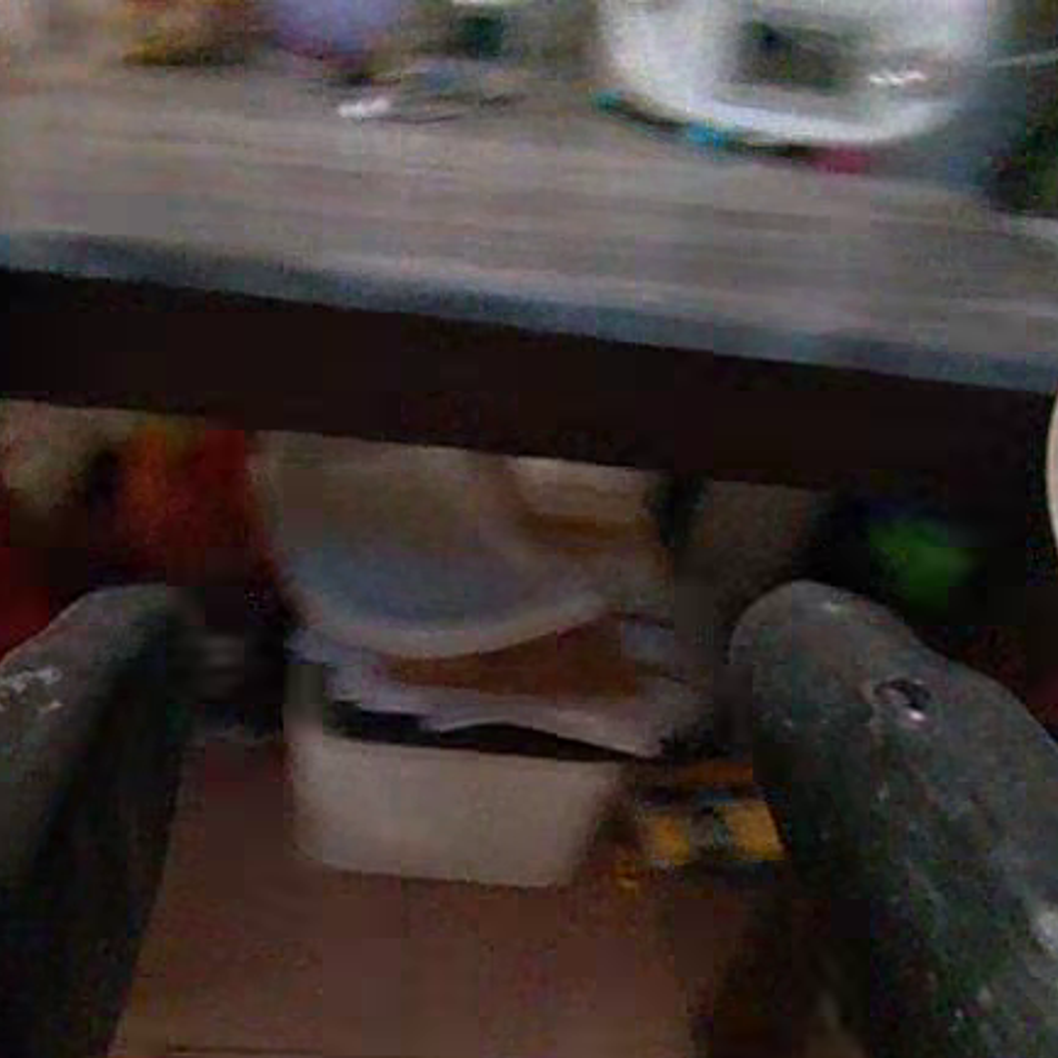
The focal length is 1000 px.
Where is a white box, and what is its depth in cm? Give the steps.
Location: (426, 792)
Endpoints: (286, 758), (586, 849)
Size in the image = sqrt((586 - 286)**2 + (849 - 758)**2) = 313 px
Actual size ~ 28.6 cm
Distance = focal length * actual size / size in the image = 1000 * 28.6 / 313 = 91.4 cm
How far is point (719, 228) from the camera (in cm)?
48.3
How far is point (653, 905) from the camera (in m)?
0.939
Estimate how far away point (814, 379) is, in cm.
38.8
